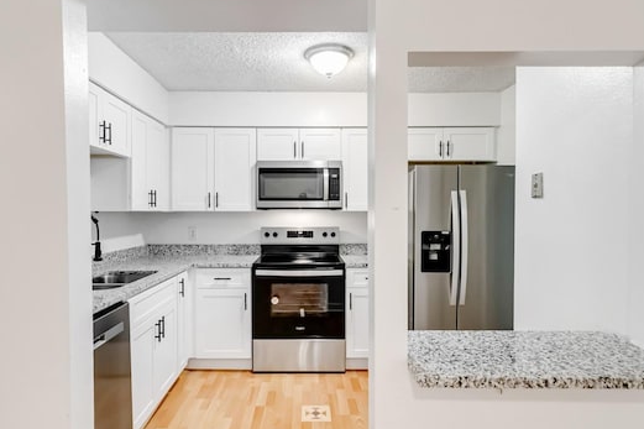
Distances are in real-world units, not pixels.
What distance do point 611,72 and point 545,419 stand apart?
1145 millimetres

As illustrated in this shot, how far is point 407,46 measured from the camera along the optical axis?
114 cm

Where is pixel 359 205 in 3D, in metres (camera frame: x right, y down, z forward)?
(0.32, -0.07, 3.54)

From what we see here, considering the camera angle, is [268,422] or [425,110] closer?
[268,422]

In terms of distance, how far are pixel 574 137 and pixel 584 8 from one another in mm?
518

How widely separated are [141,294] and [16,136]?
129cm

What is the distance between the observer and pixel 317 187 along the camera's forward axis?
3.41 meters

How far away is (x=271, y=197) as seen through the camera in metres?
3.41

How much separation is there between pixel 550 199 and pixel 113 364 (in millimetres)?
2025

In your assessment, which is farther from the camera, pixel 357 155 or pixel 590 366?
pixel 357 155

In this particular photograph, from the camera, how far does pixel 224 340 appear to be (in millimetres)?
3170

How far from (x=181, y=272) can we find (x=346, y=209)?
1.49 m

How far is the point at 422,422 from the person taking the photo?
3.66 feet

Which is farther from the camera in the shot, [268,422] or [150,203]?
[150,203]

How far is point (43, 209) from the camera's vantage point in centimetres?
109

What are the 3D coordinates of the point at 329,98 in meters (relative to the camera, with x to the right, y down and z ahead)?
(0.06, -1.01, 3.53)

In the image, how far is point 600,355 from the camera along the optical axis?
1163 millimetres

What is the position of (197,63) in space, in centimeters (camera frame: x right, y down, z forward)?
(-89, -106, 281)

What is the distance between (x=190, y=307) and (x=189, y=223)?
949 mm

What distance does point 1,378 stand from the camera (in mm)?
1072

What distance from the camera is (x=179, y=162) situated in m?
3.47

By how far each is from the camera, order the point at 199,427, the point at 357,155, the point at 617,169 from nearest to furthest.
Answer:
1. the point at 617,169
2. the point at 199,427
3. the point at 357,155

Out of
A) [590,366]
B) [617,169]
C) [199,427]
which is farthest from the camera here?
[199,427]
